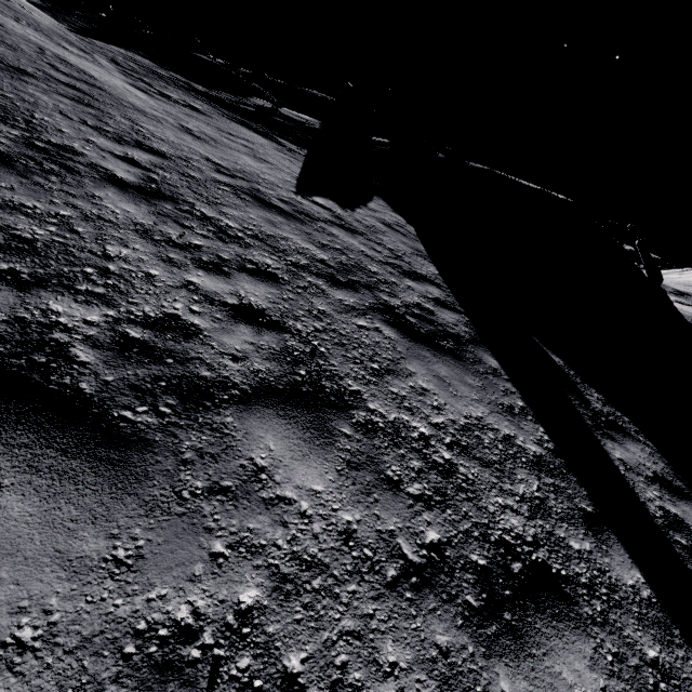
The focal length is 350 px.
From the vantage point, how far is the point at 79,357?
7.82ft

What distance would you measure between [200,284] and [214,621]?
3004 mm

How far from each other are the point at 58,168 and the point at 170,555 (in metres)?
5.12

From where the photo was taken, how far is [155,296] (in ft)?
10.6

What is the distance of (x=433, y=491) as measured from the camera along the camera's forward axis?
2.78 metres

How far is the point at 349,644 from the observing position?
175 centimetres

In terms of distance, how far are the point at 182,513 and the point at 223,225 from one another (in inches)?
172

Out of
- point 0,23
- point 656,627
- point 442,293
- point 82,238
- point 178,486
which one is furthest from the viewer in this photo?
point 0,23

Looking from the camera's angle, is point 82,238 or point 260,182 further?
point 260,182

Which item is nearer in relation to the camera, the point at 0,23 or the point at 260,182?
the point at 260,182

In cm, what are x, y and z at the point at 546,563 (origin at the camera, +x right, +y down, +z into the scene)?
(157, 170, 270)

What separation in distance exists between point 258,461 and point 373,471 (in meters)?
0.89

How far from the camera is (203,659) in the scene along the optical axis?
4.87ft

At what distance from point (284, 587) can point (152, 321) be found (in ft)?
7.52

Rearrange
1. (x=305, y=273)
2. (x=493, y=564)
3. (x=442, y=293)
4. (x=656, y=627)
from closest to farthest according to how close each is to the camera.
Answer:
(x=493, y=564) < (x=656, y=627) < (x=305, y=273) < (x=442, y=293)

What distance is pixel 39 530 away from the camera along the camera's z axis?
1.58 meters

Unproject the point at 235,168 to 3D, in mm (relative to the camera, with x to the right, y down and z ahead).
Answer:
(-2573, -4129, 8031)

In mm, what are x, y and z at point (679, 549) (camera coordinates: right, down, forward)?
(3482, 2127, 3611)

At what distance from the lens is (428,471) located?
9.62 ft

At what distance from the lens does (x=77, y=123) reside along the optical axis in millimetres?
5945

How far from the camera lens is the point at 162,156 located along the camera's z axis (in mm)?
6488

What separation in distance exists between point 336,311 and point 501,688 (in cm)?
364

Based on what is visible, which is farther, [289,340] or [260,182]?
[260,182]
